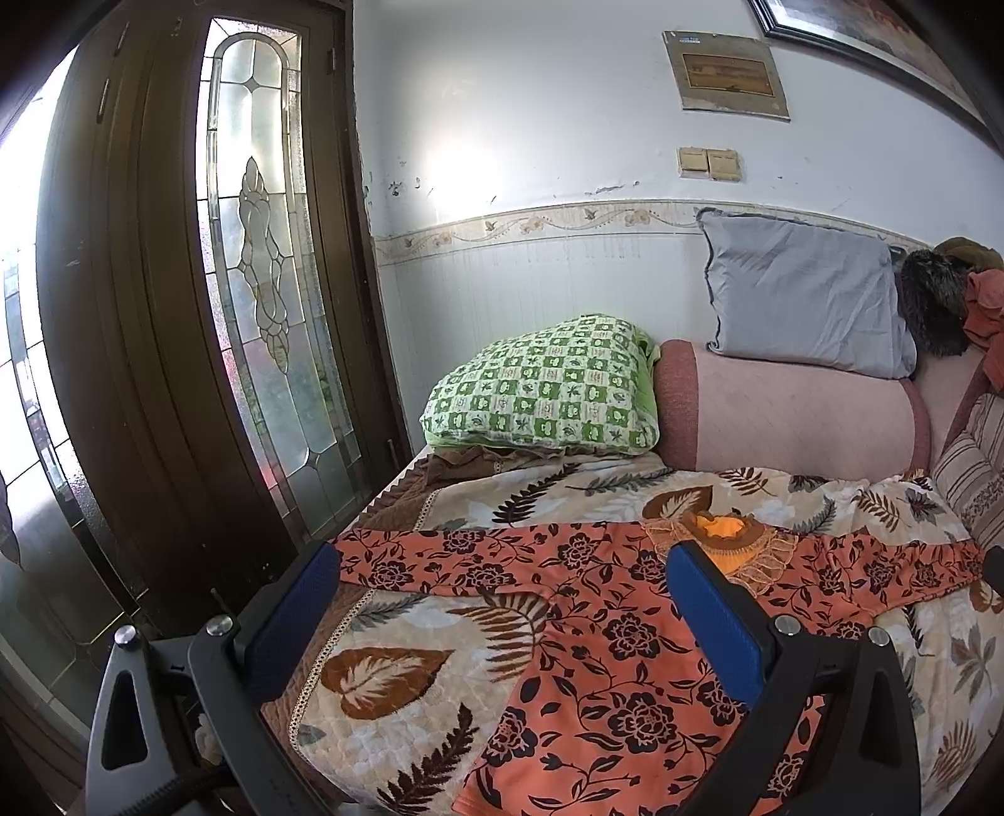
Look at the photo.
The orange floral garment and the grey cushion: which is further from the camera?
grey cushion
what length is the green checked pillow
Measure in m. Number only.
0.482
